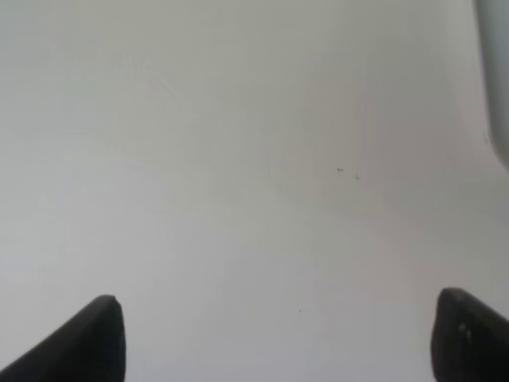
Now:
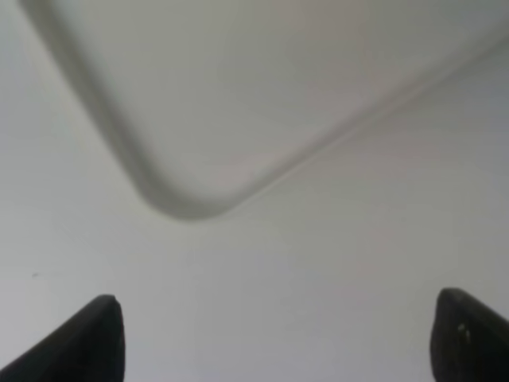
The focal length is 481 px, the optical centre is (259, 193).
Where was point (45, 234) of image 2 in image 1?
[405, 132]
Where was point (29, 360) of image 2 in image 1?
on the gripper
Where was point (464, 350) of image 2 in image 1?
on the gripper
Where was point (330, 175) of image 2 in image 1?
out of view
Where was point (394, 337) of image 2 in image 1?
out of view
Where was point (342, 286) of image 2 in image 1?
out of view
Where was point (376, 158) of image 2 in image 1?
out of view
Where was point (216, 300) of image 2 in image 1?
out of view
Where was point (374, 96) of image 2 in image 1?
out of view
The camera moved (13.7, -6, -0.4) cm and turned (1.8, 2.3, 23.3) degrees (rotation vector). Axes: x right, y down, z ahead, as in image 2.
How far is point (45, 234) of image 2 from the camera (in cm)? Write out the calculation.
Match in image 1: (405, 132)
Lens distortion: small
Without the rotation = (405, 132) rotated by (-1.8, -2.3, -23.3) degrees = (352, 99)
Parallax in x = 352 - 45 = 307 px
Pixels from centre = 352 - 259 = 93 px
Depth = (focal length * move right - pixels from centre * move ahead) / parallax = (481 * 13.7 - 93 * (-0.4)) / 307 = (6589.7 - (-37.2)) / 307 = 6626.9 / 307 = 21.6 cm
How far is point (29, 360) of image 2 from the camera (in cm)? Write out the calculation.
Match in image 1: it moves with the camera, so can't triangulate
Depth by eye ~ 8.9 cm
